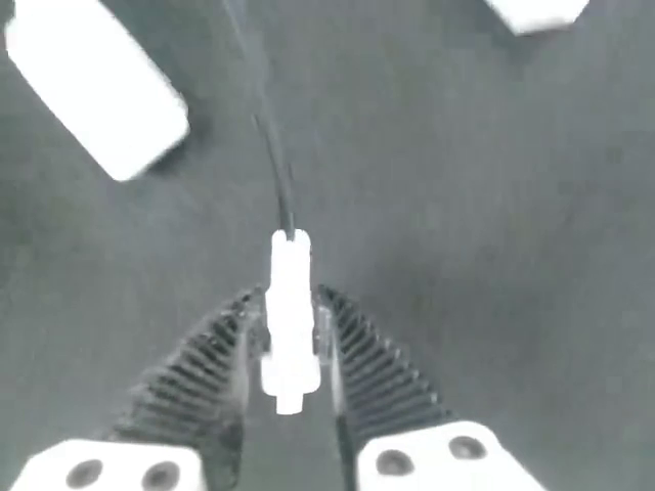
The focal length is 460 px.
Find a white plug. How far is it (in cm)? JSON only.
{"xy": [289, 267], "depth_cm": 12.5}
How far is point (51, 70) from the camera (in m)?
0.144
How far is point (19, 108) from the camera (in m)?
0.157
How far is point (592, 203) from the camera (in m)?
0.183
